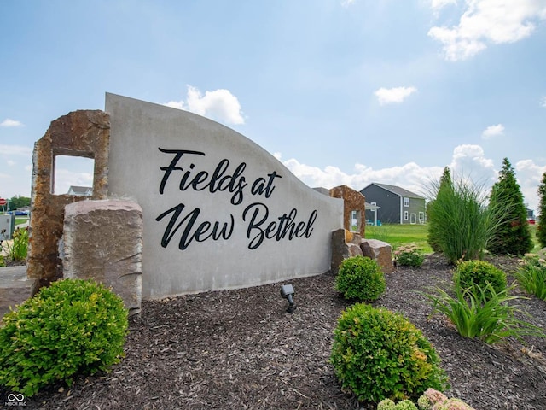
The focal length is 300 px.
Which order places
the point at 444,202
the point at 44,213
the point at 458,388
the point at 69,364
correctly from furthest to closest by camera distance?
1. the point at 444,202
2. the point at 44,213
3. the point at 458,388
4. the point at 69,364

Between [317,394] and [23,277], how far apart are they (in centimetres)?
350

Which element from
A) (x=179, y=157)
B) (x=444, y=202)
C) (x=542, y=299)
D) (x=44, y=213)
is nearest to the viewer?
(x=44, y=213)

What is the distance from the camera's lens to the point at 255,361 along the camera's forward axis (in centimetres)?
261

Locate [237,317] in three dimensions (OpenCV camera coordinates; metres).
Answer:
(-0.43, 1.37, 3.61)

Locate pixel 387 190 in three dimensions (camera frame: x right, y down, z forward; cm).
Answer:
(1325, -163, 3412)

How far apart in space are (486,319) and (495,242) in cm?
792

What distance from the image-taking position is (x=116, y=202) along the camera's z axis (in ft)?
11.5

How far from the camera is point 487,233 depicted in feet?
22.9

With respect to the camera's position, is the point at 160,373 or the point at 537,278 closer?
the point at 160,373

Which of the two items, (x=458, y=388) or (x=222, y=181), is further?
(x=222, y=181)

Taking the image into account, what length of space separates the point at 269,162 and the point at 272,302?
2.28m

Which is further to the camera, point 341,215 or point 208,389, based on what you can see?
point 341,215

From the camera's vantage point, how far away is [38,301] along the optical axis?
2197mm

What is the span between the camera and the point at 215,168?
4.42 m

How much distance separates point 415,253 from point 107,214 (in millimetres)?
7138

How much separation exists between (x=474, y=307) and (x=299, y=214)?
3007mm

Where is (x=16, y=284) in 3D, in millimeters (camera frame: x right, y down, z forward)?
(-2727, 839, 3143)

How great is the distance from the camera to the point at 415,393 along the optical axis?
203 cm

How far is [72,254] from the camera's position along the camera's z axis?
3.07 meters

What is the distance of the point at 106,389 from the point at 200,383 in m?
0.67

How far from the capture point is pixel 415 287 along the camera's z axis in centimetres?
531

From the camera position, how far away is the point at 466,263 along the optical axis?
497 centimetres
